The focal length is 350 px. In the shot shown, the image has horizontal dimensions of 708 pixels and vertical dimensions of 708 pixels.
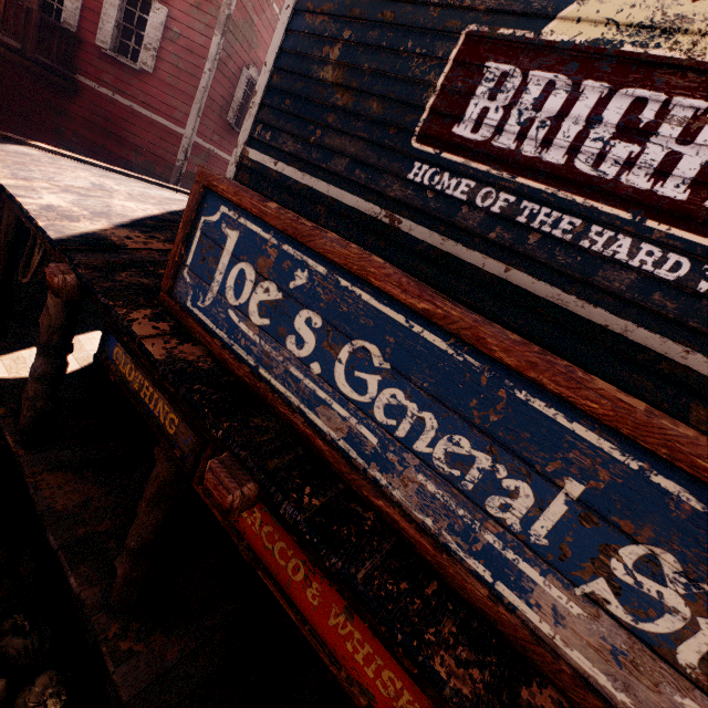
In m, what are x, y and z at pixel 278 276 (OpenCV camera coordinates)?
(-0.38, -0.39, 1.77)

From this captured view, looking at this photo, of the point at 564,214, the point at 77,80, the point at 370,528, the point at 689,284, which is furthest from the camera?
the point at 77,80

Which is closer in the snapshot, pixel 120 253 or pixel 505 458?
pixel 505 458

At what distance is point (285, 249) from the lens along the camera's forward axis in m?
1.74

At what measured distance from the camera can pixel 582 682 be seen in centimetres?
109

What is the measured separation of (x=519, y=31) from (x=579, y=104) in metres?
0.88

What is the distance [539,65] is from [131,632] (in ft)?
19.2

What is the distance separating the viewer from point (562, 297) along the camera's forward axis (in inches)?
111

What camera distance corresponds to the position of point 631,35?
8.51 feet

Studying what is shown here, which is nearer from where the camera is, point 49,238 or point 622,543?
point 622,543

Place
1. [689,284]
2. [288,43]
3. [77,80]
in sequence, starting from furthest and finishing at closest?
1. [77,80]
2. [288,43]
3. [689,284]

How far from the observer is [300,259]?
5.55 feet

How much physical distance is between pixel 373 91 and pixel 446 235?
5.95ft

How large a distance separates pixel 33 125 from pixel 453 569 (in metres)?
13.5

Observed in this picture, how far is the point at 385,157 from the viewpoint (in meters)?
3.66

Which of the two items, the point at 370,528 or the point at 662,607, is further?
the point at 370,528

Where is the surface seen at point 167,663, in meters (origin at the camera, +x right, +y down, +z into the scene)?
(-1.56, 2.59, 2.97)

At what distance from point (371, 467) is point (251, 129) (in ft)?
16.1

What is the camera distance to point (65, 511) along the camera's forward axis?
3.65 metres

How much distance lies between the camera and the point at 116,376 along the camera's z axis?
2664mm

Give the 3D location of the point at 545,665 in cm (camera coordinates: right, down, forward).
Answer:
(62, 100, 114)

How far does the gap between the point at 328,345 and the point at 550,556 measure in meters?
1.13

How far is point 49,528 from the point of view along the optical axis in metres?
3.45
